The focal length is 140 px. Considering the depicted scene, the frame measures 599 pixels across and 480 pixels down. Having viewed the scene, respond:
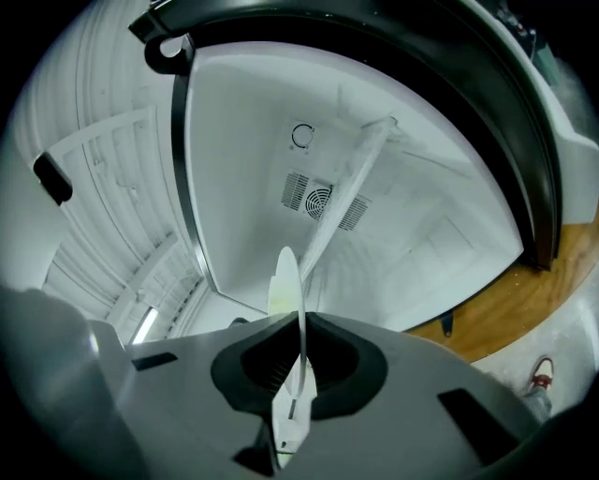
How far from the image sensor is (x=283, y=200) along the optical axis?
351 mm

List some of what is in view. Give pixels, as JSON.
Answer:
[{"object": "plate", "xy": [286, 278]}]

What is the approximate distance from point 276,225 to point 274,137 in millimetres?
229

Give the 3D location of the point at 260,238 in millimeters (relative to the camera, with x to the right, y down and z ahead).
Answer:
(-128, -10, 446)

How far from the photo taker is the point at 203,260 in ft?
0.718

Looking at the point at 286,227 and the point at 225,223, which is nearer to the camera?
the point at 225,223

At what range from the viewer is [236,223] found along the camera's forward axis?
28.5 centimetres

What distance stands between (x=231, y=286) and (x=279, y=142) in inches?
13.71

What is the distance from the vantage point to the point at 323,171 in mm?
286

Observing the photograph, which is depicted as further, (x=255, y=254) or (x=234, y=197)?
(x=255, y=254)

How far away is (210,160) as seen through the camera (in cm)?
14.5

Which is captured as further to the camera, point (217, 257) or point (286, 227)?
point (286, 227)

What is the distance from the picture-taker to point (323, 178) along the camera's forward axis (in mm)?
297

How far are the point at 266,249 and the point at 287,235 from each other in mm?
80

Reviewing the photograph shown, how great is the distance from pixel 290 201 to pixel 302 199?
0.033m

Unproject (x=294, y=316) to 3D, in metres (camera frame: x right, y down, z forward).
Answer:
(-0.004, 0.054, 0.095)

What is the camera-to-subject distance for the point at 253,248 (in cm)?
41.3

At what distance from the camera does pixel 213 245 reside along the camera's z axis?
22.9 centimetres
